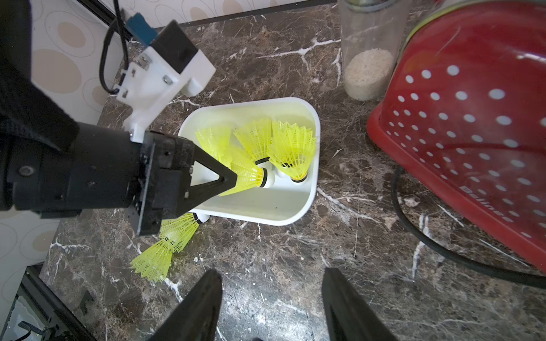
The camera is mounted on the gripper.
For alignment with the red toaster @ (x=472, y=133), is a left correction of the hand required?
No.
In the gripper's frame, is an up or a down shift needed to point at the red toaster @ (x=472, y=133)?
It's up in the gripper's frame.
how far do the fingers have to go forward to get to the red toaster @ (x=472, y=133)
Looks like 65 mm.
